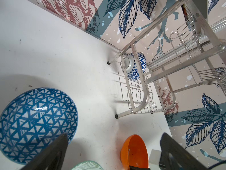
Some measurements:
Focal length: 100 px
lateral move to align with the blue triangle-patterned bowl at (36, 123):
left by 6.1 inches
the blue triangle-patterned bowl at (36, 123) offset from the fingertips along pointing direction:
3.2 inches
